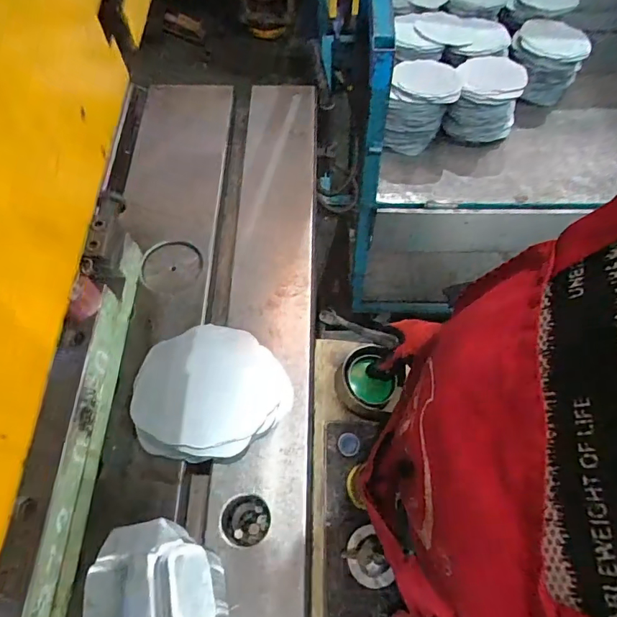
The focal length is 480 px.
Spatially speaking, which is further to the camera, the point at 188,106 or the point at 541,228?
the point at 541,228

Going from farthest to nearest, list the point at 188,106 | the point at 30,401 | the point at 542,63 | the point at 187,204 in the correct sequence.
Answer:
the point at 542,63 → the point at 188,106 → the point at 187,204 → the point at 30,401

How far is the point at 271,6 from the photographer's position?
210.5 cm

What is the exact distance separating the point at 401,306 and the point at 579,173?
2.086 feet

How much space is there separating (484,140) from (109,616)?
3.725 feet

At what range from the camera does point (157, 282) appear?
0.644 meters

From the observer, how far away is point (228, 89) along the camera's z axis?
794mm

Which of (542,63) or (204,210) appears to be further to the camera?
(542,63)

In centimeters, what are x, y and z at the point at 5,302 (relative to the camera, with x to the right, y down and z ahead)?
(-9.9, -0.2, 15.5)

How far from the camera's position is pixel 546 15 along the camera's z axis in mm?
1099

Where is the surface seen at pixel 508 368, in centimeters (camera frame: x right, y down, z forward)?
(11.0, 3.3, 26.3)

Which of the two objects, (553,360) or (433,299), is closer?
(553,360)

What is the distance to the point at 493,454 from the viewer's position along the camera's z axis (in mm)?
262

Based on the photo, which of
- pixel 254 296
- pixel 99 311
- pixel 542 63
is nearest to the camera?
pixel 99 311

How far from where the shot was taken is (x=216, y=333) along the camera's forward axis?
1.890ft

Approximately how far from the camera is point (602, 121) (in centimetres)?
111.4

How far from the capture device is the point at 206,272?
0.678 m

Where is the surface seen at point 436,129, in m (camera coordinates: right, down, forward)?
(0.296, -0.414, 1.102)

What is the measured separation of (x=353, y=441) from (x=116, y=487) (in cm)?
28.6

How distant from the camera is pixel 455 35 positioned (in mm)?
1079

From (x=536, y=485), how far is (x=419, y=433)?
85mm

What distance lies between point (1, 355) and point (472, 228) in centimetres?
111.6

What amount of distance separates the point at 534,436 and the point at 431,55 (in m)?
1.062
